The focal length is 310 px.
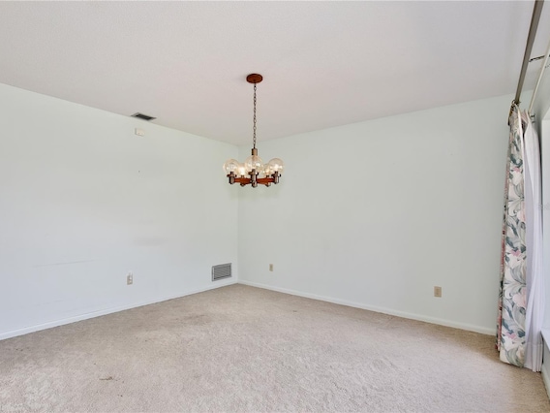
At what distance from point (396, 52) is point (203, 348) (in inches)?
114

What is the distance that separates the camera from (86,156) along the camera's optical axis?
345 centimetres

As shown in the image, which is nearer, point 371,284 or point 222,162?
point 371,284

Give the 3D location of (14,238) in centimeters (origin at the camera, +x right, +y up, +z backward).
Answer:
(-256, -31, -289)

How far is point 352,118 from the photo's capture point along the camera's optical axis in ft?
12.9

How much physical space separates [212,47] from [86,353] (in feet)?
8.85

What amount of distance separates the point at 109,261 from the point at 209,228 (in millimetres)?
1610

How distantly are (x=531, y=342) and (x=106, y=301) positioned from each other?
4.18 metres

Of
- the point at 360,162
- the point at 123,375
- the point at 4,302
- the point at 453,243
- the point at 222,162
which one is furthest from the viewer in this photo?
the point at 222,162

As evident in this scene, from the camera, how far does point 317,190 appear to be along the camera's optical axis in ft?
14.7

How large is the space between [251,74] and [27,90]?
2.30m

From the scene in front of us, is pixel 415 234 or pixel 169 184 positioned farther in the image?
pixel 169 184

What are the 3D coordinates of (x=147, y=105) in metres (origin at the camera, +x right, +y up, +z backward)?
(-1.43, 1.14, -3.38)

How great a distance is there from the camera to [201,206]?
4.80 m

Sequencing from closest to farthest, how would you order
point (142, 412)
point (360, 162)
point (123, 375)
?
point (142, 412) → point (123, 375) → point (360, 162)

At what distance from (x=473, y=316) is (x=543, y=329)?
0.83 m

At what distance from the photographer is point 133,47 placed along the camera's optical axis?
7.20 ft

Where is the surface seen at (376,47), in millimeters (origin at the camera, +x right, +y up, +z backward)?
(726, 1149, -2248)

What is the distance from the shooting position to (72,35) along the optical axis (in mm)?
2031

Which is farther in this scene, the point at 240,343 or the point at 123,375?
the point at 240,343

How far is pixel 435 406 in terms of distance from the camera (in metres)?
1.99

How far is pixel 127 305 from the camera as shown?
3.80m

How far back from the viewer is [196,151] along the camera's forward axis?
4.73m
